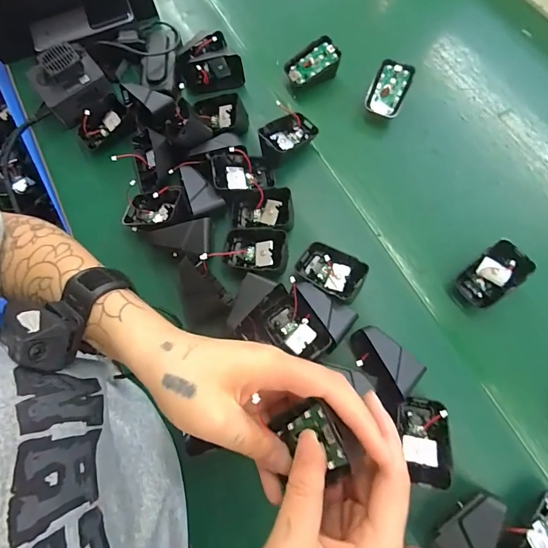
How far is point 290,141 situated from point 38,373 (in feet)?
1.119

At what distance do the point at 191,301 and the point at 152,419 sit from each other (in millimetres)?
112

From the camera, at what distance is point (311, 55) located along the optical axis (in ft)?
1.541

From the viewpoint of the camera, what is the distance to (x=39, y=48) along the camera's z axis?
0.462 meters

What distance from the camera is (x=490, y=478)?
373mm

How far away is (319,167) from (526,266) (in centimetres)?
23.8

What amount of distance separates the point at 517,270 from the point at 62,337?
0.400m

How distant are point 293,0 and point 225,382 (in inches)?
53.80

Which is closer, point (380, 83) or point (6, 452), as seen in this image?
point (6, 452)

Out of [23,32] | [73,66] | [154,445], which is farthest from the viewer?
[23,32]

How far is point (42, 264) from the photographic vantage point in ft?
1.001

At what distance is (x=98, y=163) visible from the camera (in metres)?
0.474

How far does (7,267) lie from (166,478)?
0.223m

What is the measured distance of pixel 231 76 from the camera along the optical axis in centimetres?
47.6

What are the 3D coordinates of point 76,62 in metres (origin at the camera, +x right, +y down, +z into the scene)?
(-0.240, -0.257, 0.445)

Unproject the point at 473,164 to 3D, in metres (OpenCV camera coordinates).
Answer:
(0.247, -0.138, 0.469)

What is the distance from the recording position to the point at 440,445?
1.150ft

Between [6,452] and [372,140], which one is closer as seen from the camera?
[6,452]

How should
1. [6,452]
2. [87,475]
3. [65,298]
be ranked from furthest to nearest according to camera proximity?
[65,298], [87,475], [6,452]

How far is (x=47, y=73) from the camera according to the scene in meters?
0.444

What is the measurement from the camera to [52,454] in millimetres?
231

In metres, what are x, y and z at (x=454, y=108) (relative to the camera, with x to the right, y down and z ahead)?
(0.230, -0.213, 0.473)

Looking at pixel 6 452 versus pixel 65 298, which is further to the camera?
pixel 65 298
